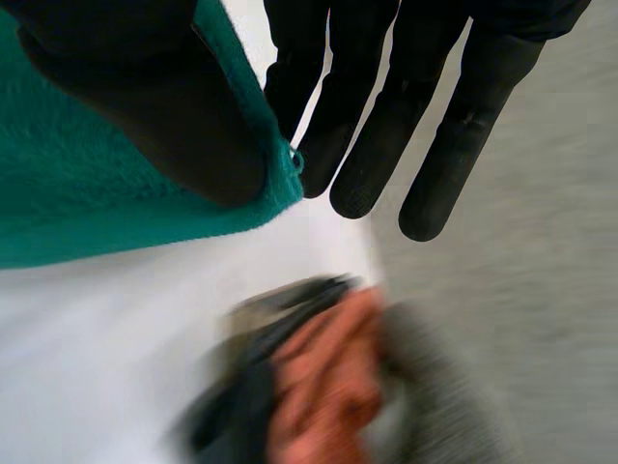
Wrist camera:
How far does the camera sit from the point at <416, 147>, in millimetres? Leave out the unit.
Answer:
628
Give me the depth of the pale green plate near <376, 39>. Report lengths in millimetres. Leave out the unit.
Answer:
No pale green plate visible
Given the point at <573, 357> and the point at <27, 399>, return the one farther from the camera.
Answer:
point at <573, 357>
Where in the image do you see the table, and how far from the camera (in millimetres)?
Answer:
<98, 359>, 234 mm
